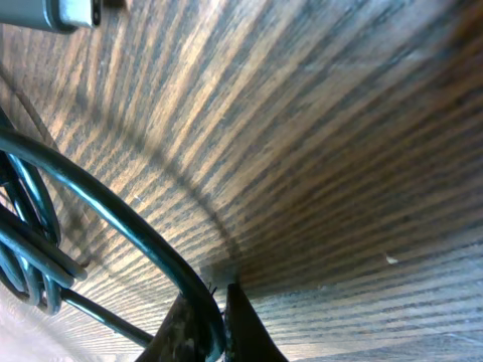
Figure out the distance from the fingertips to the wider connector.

7.9 cm

